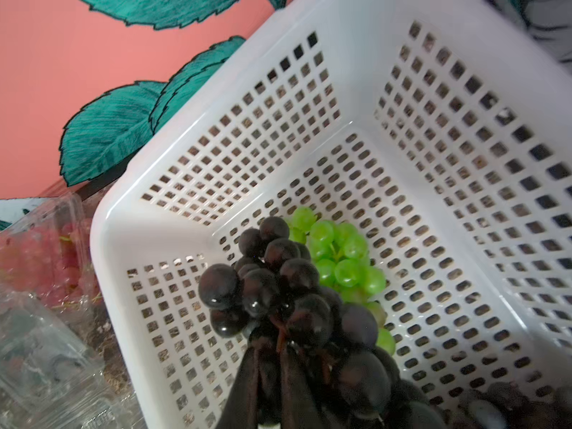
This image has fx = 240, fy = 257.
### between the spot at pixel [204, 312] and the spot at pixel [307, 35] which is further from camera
the spot at pixel [204, 312]

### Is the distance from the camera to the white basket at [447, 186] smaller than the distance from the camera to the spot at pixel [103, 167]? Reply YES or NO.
YES

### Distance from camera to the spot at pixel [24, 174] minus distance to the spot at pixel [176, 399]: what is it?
14.2 centimeters

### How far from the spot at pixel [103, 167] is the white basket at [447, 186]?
41.5 centimeters

